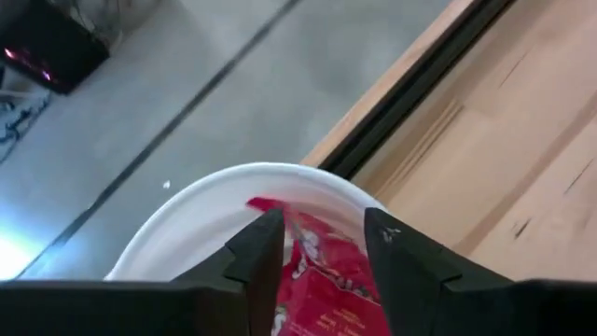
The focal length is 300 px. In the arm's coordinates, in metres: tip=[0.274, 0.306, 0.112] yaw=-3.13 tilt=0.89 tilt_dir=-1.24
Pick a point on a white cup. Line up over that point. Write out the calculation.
White cup: pixel (215, 200)
Going straight down, the gripper lands at: (379, 271)
Gap right in the picture ≈ -0.056 m
Gap up in the picture ≈ 0.020 m
Picture right, in the arm's axes = (cos(yaw), sin(yaw)) = (cos(-3.13), sin(-3.13)) = (-1.000, -0.012)
Picture up, in the arm's axes = (-sin(yaw), cos(yaw)) = (0.012, -1.000)
Move = gap right · picture right + gap up · picture up = -0.056 · (-1.000, -0.012) + 0.020 · (0.012, -1.000) = (0.056, -0.019) m
Goal = tip + move = (0.274, 0.306) + (0.056, -0.019) = (0.330, 0.287) m
Length of the move = √(0.056² + (-0.019)²) = 0.059 m
Lined up before moving (within 0.02 m)? 0.059 ≥ 0.02, so no
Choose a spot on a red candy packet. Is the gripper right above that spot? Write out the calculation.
Red candy packet: pixel (322, 272)
Going straight down, the gripper lands at: (379, 271)
Gap right in the picture ≈ -0.014 m
Gap up in the picture ≈ -0.011 m
Picture right, in the arm's axes = (cos(yaw), sin(yaw)) = (cos(-3.13), sin(-3.13)) = (-1.000, -0.012)
Picture up, in the arm's axes = (-sin(yaw), cos(yaw)) = (0.012, -1.000)
Move = gap right · picture right + gap up · picture up = -0.014 · (-1.000, -0.012) + (-0.011) · (0.012, -1.000) = (0.014, 0.011) m
Goal = tip + move = (0.274, 0.306) + (0.014, 0.011) = (0.288, 0.317) m
Length of the move = √(0.014² + 0.011²) = 0.018 m
Lined up (within 0.02 m)? 0.018 < 0.02, so yes
